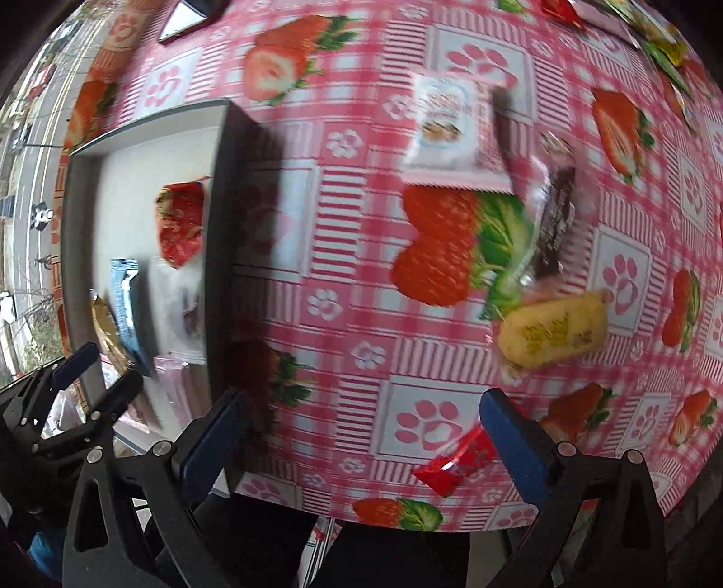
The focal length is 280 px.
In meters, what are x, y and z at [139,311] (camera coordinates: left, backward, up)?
(0.190, -0.189, -0.001)

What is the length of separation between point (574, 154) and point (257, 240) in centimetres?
22.5

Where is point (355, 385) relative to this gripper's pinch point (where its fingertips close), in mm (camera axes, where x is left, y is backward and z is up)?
(3, -58, -14)

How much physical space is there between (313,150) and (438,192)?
8.1cm

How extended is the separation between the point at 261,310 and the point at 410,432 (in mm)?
139

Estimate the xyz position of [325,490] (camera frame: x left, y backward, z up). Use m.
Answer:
(0.031, -0.219, -0.165)

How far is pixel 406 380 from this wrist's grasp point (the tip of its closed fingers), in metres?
0.063

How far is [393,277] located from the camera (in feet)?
0.547

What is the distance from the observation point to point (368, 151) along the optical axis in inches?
5.89

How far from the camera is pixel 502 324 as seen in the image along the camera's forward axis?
0.531 ft

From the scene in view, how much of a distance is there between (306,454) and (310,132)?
9.41 inches

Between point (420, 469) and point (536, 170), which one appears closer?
point (536, 170)

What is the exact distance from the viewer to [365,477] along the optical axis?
210mm

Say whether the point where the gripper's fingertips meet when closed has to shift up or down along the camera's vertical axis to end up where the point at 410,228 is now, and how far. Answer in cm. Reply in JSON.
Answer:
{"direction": "up", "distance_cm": 8.5}

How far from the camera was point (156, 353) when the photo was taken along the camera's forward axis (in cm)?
19.9

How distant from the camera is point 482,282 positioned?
15.9 centimetres

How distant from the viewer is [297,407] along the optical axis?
19.6 cm

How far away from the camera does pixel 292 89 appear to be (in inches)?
5.59

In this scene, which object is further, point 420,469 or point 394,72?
point 420,469

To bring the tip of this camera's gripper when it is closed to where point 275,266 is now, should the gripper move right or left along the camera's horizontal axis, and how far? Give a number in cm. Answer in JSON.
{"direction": "left", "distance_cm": 5.4}

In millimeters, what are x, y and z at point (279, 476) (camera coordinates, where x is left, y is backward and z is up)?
(72, -219, -152)

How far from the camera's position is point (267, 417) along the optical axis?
0.202 m

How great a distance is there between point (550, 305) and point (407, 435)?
137mm
